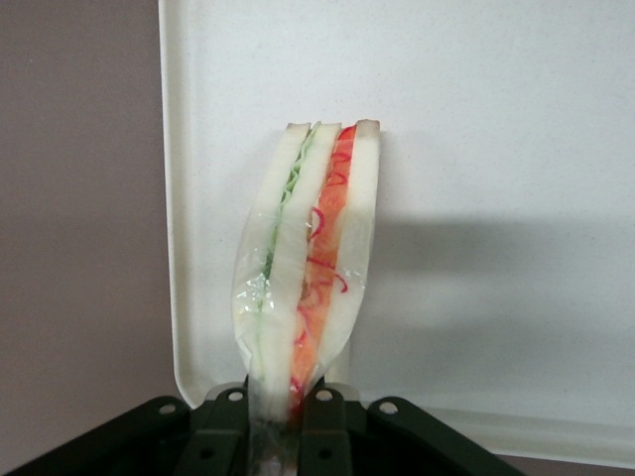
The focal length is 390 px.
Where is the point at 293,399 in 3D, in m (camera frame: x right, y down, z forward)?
(-0.008, 0.047, 0.116)

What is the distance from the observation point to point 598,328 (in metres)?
0.212

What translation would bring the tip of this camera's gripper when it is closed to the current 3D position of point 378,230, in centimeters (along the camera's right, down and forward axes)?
(4.4, -5.9, 4.8)

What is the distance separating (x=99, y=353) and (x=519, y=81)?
29.3 cm

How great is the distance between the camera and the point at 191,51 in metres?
0.201

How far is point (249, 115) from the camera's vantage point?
205mm

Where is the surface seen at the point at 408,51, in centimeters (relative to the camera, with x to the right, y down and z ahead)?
(4.4, -9.6, 19.1)

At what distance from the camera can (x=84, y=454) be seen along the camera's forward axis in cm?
9.1

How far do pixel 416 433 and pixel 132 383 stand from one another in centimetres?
21.8

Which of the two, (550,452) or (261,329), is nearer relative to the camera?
(261,329)

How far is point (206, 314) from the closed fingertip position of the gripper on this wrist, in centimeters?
9.0

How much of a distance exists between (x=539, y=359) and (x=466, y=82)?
0.519 ft

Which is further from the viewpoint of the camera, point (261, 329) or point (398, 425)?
point (261, 329)

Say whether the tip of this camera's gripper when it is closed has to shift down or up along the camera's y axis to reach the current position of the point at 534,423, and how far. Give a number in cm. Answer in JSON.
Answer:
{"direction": "down", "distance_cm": 5.5}

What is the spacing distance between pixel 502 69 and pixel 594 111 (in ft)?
0.164

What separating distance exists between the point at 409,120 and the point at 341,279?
106 millimetres

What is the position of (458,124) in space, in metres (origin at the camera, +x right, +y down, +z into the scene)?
(0.071, -0.061, 0.196)

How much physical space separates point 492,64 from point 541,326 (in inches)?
5.62

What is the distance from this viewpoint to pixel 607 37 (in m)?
0.182

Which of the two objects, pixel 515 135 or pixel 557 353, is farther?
pixel 557 353

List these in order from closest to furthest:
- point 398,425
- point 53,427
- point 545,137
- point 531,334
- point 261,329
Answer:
point 398,425, point 261,329, point 545,137, point 531,334, point 53,427

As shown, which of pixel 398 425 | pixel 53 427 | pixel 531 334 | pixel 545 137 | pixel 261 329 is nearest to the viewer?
pixel 398 425

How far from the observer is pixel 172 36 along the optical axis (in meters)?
0.199

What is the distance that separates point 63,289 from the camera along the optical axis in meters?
0.242

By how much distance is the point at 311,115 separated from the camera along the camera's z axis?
20.2 cm

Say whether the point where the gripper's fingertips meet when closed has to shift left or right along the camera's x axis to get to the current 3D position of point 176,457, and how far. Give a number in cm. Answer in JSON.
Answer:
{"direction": "left", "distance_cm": 2.8}

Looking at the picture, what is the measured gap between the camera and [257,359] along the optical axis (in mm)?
122
